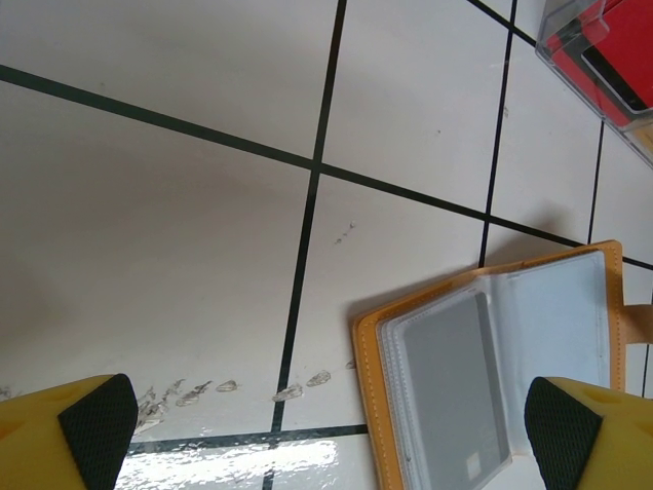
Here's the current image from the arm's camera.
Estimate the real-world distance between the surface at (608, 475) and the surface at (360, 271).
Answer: 10.5cm
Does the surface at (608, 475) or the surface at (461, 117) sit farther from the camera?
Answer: the surface at (461, 117)
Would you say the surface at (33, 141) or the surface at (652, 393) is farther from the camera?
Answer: the surface at (652, 393)
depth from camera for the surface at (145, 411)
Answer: 12.3cm
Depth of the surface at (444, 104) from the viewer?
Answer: 18.5cm
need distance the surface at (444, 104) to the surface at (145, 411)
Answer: 17.0cm
